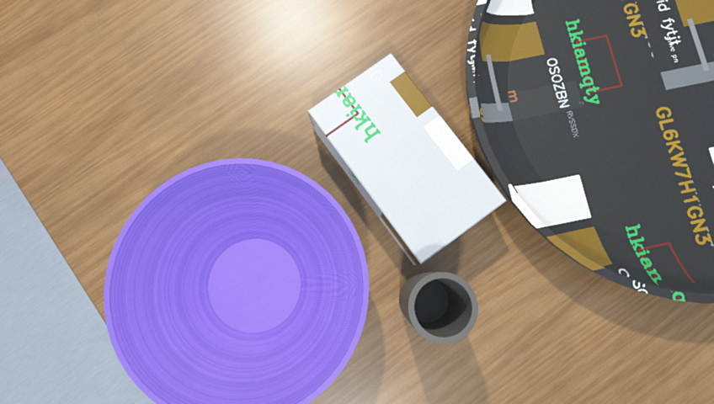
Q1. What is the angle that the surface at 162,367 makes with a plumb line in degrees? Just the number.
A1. 38

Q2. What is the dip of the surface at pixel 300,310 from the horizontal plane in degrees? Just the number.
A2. 44

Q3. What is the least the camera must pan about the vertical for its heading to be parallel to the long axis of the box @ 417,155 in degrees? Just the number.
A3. 35

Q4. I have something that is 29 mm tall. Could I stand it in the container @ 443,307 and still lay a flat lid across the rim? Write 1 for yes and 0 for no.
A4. 1

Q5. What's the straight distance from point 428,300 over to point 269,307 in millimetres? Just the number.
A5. 98

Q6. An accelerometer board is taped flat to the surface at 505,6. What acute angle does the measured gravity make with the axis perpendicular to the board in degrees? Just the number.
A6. 29

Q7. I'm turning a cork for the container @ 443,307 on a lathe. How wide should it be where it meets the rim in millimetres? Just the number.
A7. 28

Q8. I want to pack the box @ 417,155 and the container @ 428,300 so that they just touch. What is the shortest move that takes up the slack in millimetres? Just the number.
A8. 5

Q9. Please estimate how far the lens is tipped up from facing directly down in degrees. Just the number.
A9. 8

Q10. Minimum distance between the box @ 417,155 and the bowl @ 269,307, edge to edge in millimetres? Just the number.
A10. 21

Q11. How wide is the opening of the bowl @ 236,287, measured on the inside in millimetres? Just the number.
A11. 133

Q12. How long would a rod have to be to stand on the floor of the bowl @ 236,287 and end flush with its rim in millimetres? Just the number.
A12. 43

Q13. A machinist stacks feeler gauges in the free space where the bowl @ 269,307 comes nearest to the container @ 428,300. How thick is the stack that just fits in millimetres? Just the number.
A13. 19

